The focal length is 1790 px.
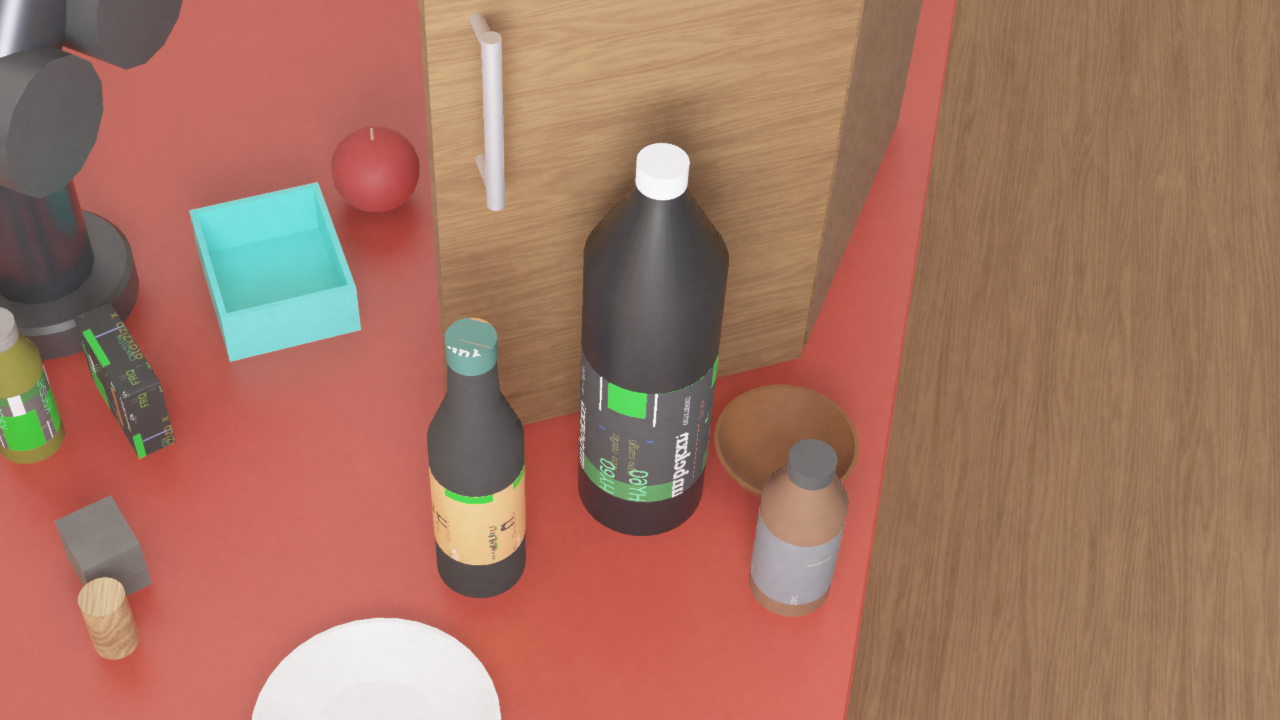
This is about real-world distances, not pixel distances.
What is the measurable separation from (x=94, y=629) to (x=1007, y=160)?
184.7cm

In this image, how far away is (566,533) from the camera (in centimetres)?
122.7

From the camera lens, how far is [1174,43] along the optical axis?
286.5cm

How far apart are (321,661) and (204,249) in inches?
13.78

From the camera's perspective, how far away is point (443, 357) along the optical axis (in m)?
1.21

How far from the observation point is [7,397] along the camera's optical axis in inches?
46.86

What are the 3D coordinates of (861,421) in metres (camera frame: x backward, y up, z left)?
(-1.301, -0.045, -0.161)

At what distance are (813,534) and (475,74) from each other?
13.87 inches

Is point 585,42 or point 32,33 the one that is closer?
point 585,42

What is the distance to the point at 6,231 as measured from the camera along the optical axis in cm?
123.6

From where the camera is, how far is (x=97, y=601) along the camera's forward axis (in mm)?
1116

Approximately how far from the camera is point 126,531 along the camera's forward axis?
1158 mm

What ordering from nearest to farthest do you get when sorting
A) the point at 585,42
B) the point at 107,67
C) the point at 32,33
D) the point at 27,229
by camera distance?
the point at 585,42
the point at 32,33
the point at 27,229
the point at 107,67

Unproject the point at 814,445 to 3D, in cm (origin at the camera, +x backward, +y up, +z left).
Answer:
(-111.0, -5.3, -10.8)

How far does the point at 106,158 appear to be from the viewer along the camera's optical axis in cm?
144.3

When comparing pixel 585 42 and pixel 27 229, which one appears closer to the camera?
pixel 585 42

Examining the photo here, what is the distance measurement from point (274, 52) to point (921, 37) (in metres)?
0.56
